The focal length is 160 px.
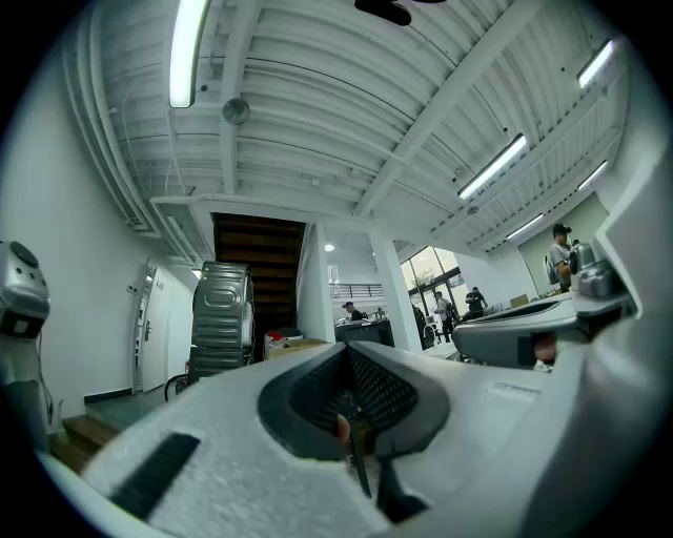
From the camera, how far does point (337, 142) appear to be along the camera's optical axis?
136.1 centimetres

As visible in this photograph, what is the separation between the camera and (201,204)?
139.2 centimetres

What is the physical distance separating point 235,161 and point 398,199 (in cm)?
212.7

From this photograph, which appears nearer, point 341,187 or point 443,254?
point 341,187

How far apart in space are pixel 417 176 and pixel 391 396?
7.827 ft

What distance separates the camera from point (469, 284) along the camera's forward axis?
513.7cm

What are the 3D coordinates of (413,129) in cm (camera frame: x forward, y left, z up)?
(120.4, -72.1, 136.9)

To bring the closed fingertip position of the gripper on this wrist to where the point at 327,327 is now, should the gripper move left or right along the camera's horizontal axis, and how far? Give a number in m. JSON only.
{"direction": "left", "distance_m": 0.150}

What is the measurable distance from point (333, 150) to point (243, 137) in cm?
90.8

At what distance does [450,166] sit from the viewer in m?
1.652

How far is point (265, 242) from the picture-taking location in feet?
7.099

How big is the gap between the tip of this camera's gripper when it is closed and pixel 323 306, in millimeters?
1603

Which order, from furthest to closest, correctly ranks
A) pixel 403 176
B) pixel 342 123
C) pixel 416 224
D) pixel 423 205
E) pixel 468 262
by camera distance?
1. pixel 468 262
2. pixel 416 224
3. pixel 423 205
4. pixel 403 176
5. pixel 342 123

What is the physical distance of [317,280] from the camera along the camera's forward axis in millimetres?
1915

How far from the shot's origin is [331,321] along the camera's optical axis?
1.620 meters

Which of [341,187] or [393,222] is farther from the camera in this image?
[393,222]

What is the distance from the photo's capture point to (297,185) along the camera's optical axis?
5.777ft

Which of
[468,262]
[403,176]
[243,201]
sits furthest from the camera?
[468,262]

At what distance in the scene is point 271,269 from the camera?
2476 mm

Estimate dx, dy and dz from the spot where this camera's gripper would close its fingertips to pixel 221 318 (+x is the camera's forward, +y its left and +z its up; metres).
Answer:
(1.106, 1.111, -0.429)

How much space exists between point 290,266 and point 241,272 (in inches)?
43.48

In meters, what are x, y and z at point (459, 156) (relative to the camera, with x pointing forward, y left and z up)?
(1.492, -1.496, 1.412)

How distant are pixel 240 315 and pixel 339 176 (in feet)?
6.069

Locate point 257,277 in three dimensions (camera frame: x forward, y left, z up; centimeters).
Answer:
(244.7, 139.8, -18.7)

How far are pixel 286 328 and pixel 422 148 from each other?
2842 mm

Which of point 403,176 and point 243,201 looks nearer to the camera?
point 243,201

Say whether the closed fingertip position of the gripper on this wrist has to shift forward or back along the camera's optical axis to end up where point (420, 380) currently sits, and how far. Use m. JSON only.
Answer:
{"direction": "back", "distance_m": 0.054}
